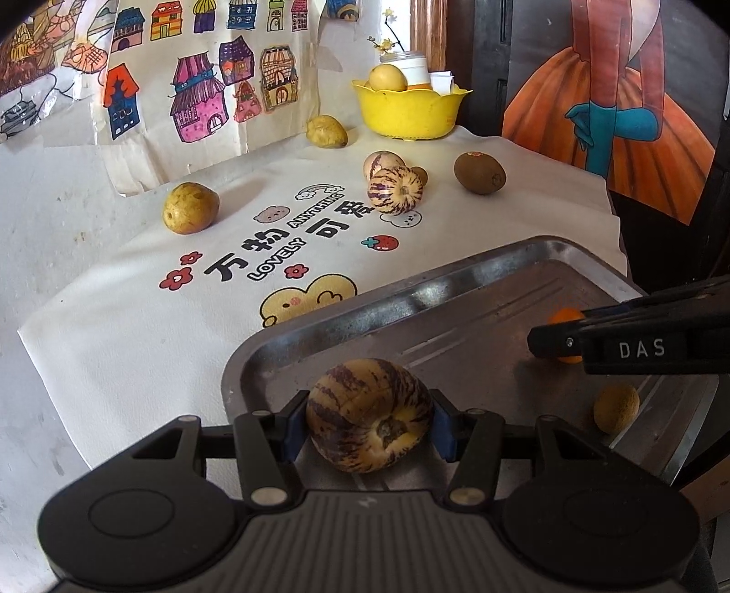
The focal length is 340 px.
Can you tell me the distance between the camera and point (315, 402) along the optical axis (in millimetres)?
125

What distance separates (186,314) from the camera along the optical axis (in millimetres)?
227

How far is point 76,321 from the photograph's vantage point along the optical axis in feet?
0.710

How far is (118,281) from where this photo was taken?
25.5cm

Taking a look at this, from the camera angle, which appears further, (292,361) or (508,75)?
(508,75)

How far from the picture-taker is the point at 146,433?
15.6cm

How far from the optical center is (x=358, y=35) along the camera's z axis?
48.2 cm

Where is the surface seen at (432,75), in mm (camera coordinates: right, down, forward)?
(122, -457, 515)

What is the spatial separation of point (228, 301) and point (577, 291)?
0.276 m

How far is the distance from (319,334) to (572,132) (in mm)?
855

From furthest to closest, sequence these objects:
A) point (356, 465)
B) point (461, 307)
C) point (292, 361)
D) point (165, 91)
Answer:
1. point (165, 91)
2. point (461, 307)
3. point (292, 361)
4. point (356, 465)

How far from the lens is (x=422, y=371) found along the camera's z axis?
0.622 ft

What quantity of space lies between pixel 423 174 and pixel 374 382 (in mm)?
324

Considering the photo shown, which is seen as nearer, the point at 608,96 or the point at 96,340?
the point at 96,340

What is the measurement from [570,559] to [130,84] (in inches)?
17.40

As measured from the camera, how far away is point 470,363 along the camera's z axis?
0.193 m

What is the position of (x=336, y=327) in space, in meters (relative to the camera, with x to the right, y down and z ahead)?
(-0.019, 0.006, 0.202)
